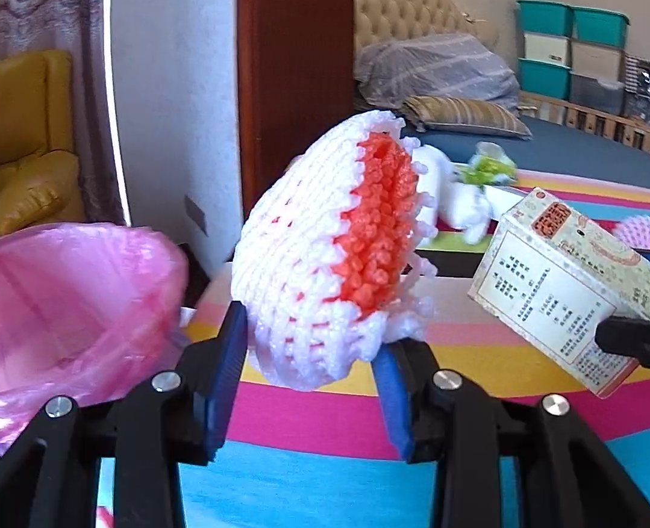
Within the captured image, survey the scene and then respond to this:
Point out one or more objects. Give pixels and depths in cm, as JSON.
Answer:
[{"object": "pink-lined trash bin", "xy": [50, 306], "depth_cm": 32.4}]

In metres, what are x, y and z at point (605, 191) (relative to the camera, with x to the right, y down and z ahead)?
(0.494, -0.109, 0.507)

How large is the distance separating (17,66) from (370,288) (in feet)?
5.073

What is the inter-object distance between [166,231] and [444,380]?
1.650 meters

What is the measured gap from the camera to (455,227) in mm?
372

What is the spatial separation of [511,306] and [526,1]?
397.2cm

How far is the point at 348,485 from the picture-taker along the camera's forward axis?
0.158 m

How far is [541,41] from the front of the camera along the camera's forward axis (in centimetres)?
265.7

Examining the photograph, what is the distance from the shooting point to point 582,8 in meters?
2.155

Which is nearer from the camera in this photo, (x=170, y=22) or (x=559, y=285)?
(x=559, y=285)

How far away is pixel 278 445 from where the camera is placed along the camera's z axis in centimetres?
17.8

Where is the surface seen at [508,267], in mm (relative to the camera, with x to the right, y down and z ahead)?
(83, 3, 155)

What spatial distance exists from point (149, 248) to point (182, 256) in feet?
0.127

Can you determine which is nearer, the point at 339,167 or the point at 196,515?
the point at 339,167

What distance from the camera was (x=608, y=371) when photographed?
0.128 meters

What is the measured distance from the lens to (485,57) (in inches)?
74.13

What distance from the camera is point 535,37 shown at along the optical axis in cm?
268.0

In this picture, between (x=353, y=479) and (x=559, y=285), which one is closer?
(x=559, y=285)
